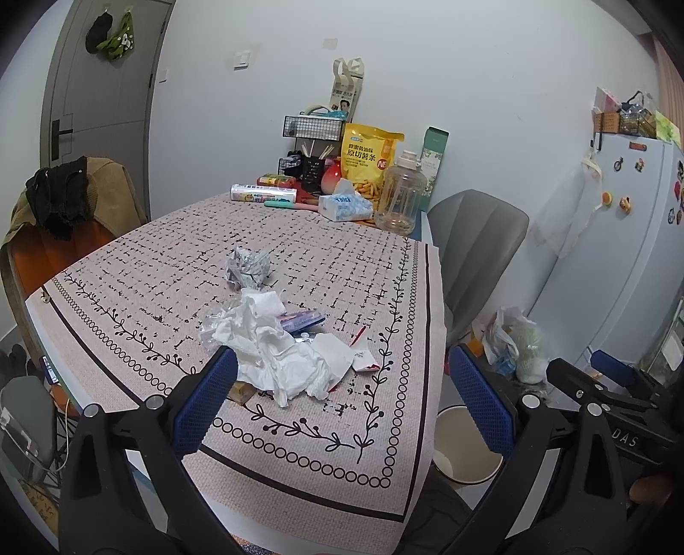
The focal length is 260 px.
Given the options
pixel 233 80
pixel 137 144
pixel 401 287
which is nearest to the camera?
pixel 401 287

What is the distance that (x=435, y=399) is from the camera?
27.2 cm

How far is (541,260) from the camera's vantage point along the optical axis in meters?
1.03

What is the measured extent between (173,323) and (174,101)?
169.6 centimetres

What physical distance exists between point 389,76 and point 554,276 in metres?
1.20

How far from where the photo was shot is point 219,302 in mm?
346

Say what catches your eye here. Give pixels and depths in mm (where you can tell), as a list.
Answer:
- table [368, 427]: 229 mm
- clear jug [400, 199]
- blue wrapper [302, 320]: 289 mm
- yellow snack bag [370, 160]: 813 mm
- tissue pack [344, 207]: 694 mm
- crumpled grey paper ball [248, 267]: 360 mm

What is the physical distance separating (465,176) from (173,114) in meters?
1.75

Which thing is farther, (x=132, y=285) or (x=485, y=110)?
(x=485, y=110)

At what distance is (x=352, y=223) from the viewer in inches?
28.30

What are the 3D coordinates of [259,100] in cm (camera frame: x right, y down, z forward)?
(-41.5, -87.9, 107.2)

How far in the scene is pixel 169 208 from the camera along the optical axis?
60.36 inches

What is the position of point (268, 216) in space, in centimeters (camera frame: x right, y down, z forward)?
(-18.9, -14.9, 65.3)

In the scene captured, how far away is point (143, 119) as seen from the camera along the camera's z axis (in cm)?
121.5

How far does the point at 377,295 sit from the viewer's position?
1.430 feet

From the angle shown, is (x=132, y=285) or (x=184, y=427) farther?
(x=132, y=285)

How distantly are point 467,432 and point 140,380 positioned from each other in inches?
31.43

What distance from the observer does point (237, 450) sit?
7.08 inches
